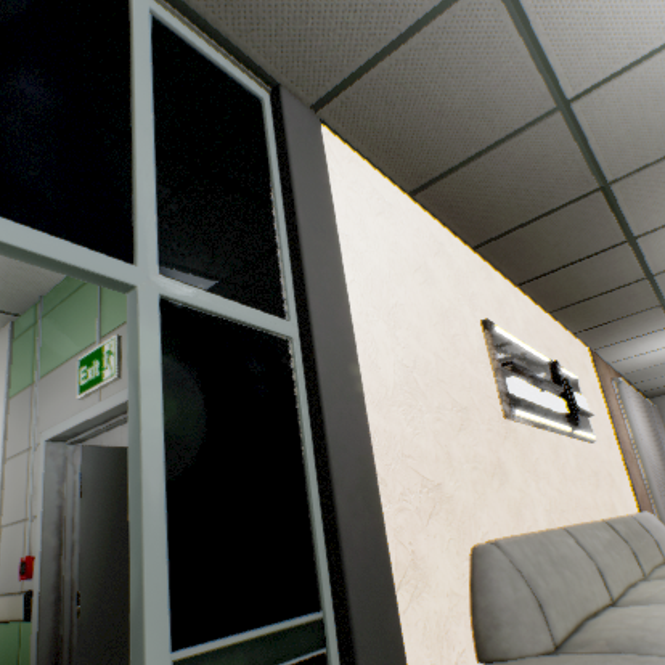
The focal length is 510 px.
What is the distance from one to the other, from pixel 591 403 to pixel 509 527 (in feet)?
12.3

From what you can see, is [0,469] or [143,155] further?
[0,469]

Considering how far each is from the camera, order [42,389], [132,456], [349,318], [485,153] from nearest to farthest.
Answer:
[132,456] < [349,318] < [485,153] < [42,389]

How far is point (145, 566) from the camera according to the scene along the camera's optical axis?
125 centimetres

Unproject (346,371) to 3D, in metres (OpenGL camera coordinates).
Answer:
(0.06, -0.18, -2.15)

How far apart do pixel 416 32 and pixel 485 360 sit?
210 cm

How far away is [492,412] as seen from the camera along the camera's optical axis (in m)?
3.44

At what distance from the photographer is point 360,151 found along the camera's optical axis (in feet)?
10.1

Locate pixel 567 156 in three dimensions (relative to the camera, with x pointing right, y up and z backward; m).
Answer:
(1.47, 1.08, -3.39)

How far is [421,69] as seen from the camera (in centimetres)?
263

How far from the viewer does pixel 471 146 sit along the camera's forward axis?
125 inches

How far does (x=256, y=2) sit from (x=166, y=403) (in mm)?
1706

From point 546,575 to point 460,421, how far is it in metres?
0.91

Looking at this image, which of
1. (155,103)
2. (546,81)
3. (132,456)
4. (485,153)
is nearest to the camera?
(132,456)

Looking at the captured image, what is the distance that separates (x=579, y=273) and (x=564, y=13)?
2.92 m

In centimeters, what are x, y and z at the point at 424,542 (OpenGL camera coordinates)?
(41, -94, -223)

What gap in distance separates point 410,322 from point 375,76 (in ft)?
4.04

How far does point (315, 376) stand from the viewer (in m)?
2.01

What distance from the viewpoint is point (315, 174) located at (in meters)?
2.55

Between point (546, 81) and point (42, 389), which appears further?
point (42, 389)

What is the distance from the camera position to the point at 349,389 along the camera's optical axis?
2.13 metres

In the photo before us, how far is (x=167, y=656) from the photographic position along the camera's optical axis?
120 centimetres

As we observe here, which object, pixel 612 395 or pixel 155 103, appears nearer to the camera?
pixel 155 103
